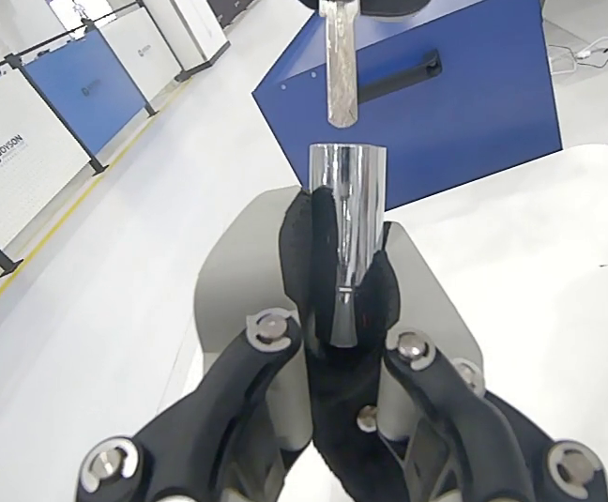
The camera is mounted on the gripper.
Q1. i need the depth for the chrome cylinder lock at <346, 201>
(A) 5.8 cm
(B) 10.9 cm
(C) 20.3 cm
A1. B

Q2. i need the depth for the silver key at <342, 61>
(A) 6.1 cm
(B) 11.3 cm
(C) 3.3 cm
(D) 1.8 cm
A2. B

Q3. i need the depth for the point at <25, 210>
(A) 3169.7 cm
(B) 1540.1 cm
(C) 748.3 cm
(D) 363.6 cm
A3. D

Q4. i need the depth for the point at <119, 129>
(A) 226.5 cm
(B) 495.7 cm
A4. B

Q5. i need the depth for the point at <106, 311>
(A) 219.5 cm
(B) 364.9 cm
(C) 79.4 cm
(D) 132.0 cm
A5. A

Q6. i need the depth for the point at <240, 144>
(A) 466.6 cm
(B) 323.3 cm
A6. B

